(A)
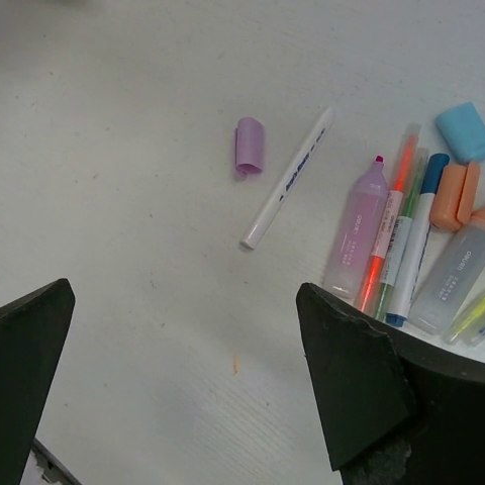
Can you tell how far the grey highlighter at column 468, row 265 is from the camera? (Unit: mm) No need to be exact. 250 mm
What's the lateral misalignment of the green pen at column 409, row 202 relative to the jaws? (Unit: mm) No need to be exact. right by 150 mm
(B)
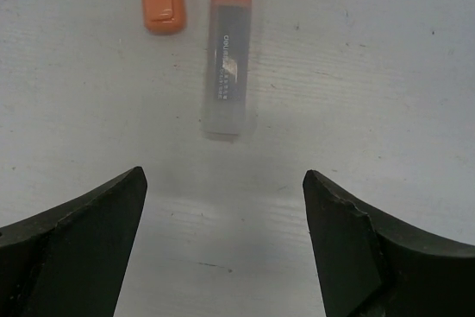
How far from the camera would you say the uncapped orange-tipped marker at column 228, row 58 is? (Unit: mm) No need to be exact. 199 mm
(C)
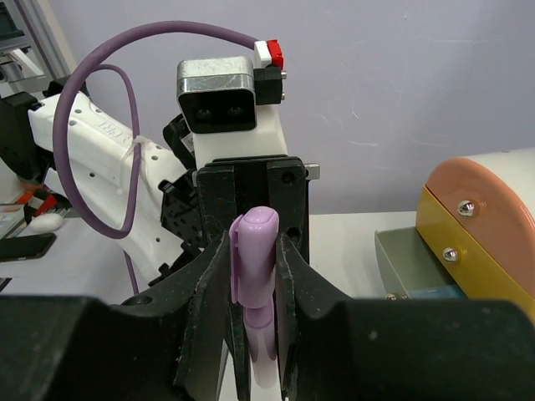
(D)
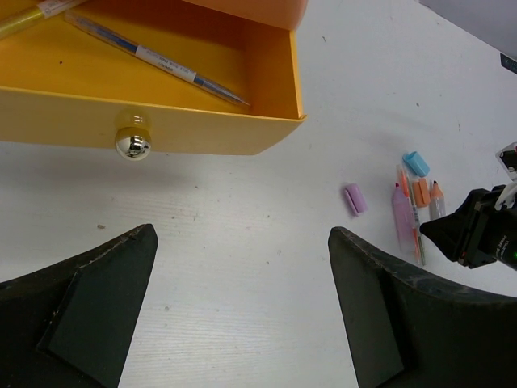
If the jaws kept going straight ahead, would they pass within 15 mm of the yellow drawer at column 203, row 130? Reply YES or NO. NO
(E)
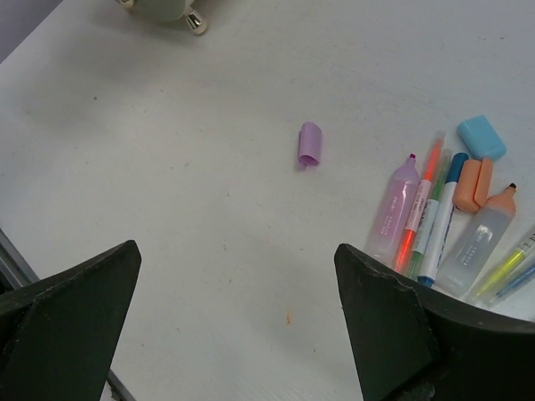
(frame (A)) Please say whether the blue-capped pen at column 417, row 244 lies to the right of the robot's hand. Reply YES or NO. YES
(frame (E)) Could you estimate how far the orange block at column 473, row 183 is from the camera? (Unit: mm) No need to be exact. 278 mm
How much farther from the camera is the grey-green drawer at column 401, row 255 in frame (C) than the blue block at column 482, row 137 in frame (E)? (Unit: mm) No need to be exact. 237 mm
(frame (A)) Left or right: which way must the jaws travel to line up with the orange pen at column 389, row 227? right
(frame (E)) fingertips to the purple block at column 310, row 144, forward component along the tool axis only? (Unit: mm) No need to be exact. 181 mm
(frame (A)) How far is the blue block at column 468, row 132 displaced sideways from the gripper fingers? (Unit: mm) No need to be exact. right by 184 mm
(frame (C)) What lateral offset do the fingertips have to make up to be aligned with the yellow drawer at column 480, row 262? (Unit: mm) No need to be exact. right by 251 mm
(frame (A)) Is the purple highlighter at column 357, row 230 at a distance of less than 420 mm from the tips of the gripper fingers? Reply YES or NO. YES
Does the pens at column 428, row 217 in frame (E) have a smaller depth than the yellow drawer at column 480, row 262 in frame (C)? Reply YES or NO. YES
